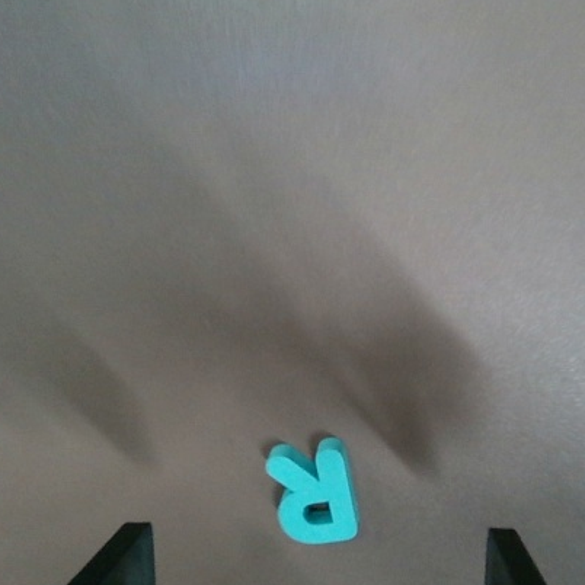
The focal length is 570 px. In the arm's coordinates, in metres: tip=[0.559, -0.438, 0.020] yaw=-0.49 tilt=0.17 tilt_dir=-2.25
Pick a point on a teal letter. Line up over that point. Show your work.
Teal letter: pixel (317, 514)
Going straight down, the gripper lands at: (327, 517)
Error right in the image ≈ -0.004 m
Error up in the image ≈ -0.002 m
Image right, in the arm's axes = (cos(yaw), sin(yaw)) = (cos(-0.49), sin(-0.49)) = (0.882, -0.471)
Image up, in the arm's axes = (-sin(yaw), cos(yaw)) = (0.471, 0.882)
Move = error right * image right + error up * image up = -0.004 * (0.882, -0.471) + (-0.002) * (0.471, 0.882) = (-0.004, 0.000) m
New position = tip + move = (0.559, -0.438) + (-0.004, 0.000) = (0.555, -0.438) m
Length of the move = sqrt((-0.004)^2 + 0.000^2) = 0.004 m
Already lined up (within 0.02 m)? 0.004 < 0.02, so yes
